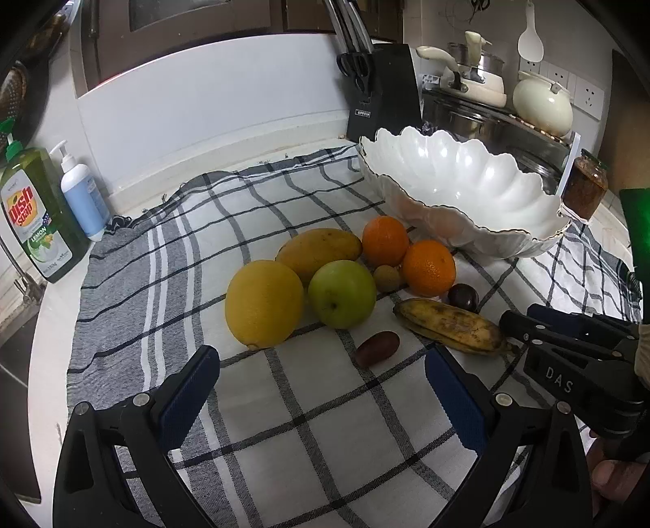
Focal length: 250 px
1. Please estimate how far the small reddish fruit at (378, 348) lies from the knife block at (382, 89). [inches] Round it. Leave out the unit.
17
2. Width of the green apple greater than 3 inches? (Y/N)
N.
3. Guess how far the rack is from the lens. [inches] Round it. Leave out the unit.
14
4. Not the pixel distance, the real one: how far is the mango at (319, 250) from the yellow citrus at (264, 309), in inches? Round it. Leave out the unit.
3
